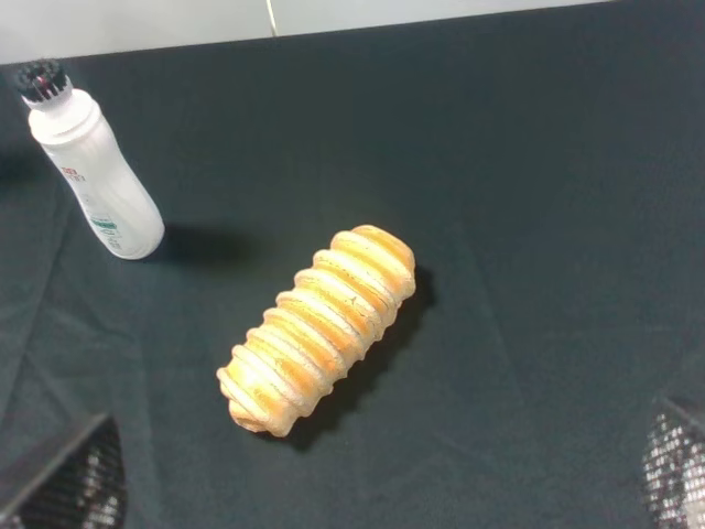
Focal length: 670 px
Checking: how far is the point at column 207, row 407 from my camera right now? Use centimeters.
41.1 centimeters
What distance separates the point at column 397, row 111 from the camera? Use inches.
22.6 inches
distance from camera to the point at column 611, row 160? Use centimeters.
52.3 centimeters
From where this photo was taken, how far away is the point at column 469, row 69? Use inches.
23.7 inches
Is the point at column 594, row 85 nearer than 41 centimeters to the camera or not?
no
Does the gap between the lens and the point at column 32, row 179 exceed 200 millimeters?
yes
